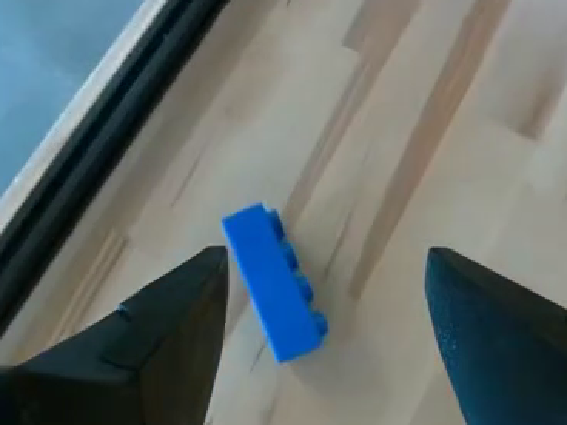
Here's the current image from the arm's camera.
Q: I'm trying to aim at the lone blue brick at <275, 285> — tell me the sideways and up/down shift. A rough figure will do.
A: Left 1 in; down 2 in.
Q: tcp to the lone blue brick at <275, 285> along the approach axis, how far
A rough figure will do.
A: 3 in.
